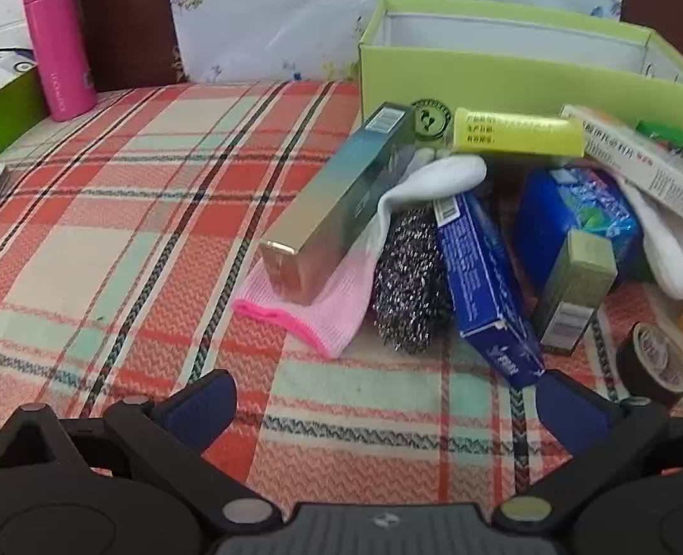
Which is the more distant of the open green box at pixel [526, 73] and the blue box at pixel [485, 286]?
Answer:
Of the open green box at pixel [526, 73] and the blue box at pixel [485, 286], the one with the larger depth is the open green box.
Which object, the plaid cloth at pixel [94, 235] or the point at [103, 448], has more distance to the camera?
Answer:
Between the plaid cloth at pixel [94, 235] and the point at [103, 448], the greater distance from the camera belongs to the plaid cloth at pixel [94, 235].
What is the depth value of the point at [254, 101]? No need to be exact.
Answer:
The distance between the camera and the point at [254, 101] comes out to 17in.
